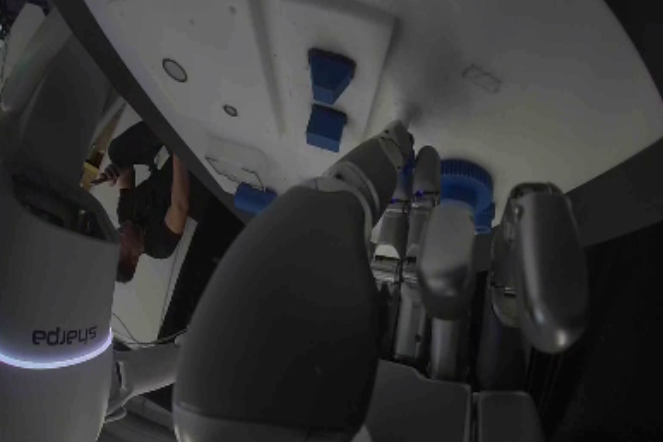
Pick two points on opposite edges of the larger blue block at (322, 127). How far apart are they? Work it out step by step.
Actual span ≈ 1.9 cm
Edges: (309, 124), (341, 132)
Span in the image = √((341 - 309)² + (132 - 124)²) = 33 px
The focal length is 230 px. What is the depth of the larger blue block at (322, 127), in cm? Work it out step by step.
Depth = focal length × actual span / span in the image = 230 × 1.9 / 33 = 13.2 cm
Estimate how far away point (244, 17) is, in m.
0.086
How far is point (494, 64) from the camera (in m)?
0.081
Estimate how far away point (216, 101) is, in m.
0.149
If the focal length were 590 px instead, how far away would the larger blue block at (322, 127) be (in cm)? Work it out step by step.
Depth = focal length × actual span / span in the image = 590 × 1.9 / 33 = 34.0 cm
